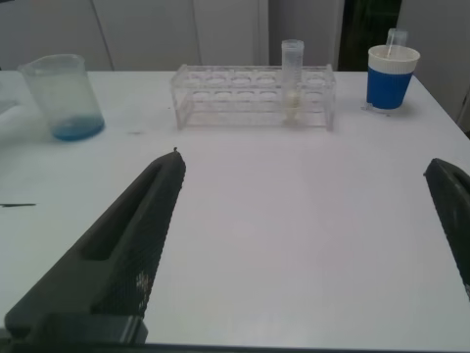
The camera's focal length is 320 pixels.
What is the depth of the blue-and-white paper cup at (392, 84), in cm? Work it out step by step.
Real size ≈ 9.5 cm
Endpoints: (391, 107), (394, 46)
Size in the image = sqrt((394 - 391)^2 + (107 - 46)^2) = 61 px
Distance = focal length * real size / size in the image = 320 * 9.5 / 61 = 49.8 cm
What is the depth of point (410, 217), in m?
0.340
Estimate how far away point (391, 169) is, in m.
0.404
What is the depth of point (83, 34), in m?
1.301
